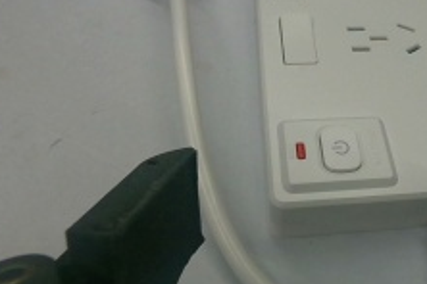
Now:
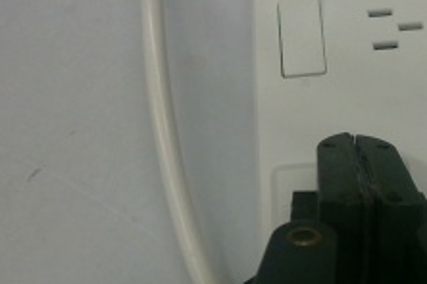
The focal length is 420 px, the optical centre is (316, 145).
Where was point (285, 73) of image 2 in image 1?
[286, 62]
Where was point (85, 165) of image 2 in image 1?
[105, 137]
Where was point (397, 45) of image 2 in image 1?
[369, 49]
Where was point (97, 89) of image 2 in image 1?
[118, 81]
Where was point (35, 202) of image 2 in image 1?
[56, 164]
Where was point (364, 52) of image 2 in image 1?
[345, 52]
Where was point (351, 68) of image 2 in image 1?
[336, 61]
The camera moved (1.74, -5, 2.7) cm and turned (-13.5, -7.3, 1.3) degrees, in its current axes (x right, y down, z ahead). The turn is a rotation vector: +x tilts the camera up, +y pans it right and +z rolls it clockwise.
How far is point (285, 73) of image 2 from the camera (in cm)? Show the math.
In image 1: (286, 62)
Lens distortion: small
Corrected for the turn = (286, 62) rotated by (13.5, 7.3, -1.3) degrees = (336, -48)
Disparity in y = -48 - 73 = -121 px
Pixels from centre = -48 - 145 = -193 px
Depth = (focal length * move down - pixels from centre * move ahead) / disparity = (420 * (-5) - (-193) * 2.7) / (-121) = (-2100 - (-521.1)) / (-121) = -1578.9 / (-121) = 13.0 cm
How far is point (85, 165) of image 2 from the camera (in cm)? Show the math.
In image 1: (105, 137)
Lens distortion: small
Corrected for the turn = (105, 137) rotated by (13.5, 7.3, -1.3) degrees = (162, 43)
Disparity in y = 43 - 165 = -122 px
Pixels from centre = 43 - 145 = -102 px
Depth = (focal length * move down - pixels from centre * move ahead) / disparity = (420 * (-5) - (-102) * 2.7) / (-122) = (-2100 - (-275.4)) / (-122) = -1824.6 / (-122) = 15.0 cm
